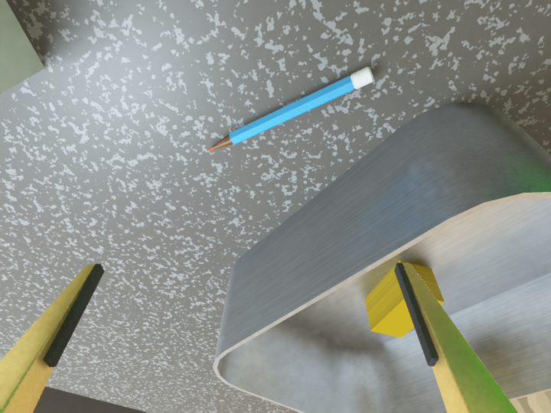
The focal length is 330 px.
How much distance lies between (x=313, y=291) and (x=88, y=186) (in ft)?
0.625

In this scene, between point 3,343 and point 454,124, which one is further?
point 3,343

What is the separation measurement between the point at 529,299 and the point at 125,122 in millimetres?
361

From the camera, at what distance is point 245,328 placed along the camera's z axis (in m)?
0.233

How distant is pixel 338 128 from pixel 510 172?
0.101 metres

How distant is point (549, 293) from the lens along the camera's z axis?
11.30 inches

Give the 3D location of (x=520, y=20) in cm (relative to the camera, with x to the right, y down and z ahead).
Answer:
(12.7, -9.7, 17.3)

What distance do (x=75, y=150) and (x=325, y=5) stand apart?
19.2 cm

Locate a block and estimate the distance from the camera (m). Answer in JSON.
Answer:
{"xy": [392, 304], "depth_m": 0.284}

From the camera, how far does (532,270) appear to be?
0.964 ft

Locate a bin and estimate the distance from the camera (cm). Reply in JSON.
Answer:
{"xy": [373, 228], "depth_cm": 18.4}

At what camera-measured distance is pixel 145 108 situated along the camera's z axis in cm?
21.5

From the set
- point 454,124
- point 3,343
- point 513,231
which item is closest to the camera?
point 454,124

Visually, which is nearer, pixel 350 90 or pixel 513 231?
pixel 350 90

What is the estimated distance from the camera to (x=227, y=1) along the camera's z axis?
0.569 feet

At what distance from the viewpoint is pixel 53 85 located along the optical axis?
0.207 meters

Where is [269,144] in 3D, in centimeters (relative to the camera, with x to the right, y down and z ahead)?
(-0.4, -4.2, 22.8)

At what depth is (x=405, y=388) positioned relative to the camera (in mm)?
340

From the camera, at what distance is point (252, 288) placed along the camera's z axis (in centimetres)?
25.6

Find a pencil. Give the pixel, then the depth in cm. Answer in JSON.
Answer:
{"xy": [298, 108], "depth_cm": 20.1}
